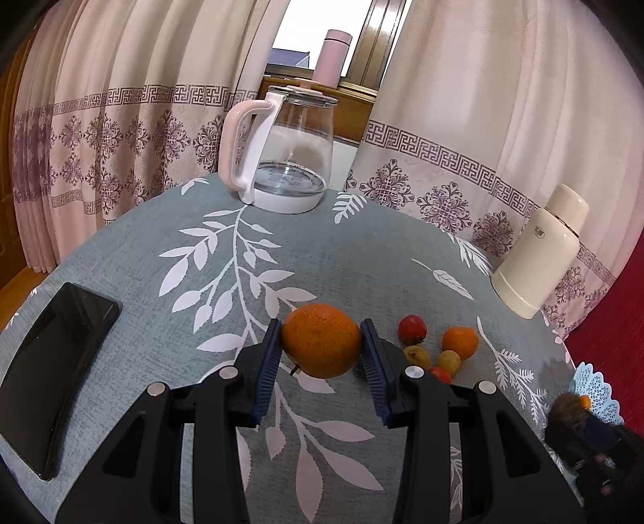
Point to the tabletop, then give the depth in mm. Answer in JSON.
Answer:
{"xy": [362, 258], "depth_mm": 322}

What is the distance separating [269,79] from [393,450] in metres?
0.682

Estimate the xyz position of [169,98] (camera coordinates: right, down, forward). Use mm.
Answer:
(-385, -425, 442)

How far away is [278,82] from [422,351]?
59.8cm

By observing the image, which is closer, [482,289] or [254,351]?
[254,351]

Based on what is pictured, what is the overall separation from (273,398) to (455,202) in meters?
0.556

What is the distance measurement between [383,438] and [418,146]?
53.8 cm

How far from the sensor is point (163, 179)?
54.1 centimetres

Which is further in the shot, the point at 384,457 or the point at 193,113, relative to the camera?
the point at 193,113

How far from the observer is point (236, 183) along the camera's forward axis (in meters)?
0.324

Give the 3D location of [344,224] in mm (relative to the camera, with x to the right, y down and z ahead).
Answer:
(40, -62, 387)

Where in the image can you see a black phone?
[52,367]

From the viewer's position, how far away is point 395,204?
558 mm

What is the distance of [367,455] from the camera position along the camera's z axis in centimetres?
12.9

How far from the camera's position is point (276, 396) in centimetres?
15.2

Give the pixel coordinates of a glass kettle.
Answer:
(282, 157)

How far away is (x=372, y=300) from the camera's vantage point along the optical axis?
0.853 ft

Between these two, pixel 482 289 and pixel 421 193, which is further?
pixel 421 193

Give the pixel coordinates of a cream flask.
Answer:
(541, 258)

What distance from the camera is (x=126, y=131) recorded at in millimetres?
454

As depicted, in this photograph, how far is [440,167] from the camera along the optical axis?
1.598ft
